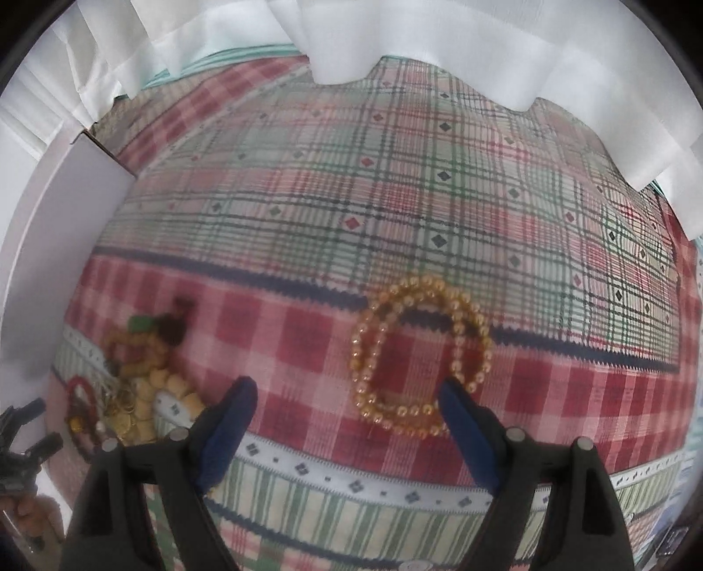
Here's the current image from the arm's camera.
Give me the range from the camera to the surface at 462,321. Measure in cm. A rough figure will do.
approx. 14 cm
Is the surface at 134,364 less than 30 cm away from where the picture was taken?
yep
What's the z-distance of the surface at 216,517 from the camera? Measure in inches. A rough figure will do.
approx. 5 in
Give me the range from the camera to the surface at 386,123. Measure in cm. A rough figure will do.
approx. 18 cm
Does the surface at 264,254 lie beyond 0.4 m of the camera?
nope
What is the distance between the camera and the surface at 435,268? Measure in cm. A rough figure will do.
approx. 15 cm
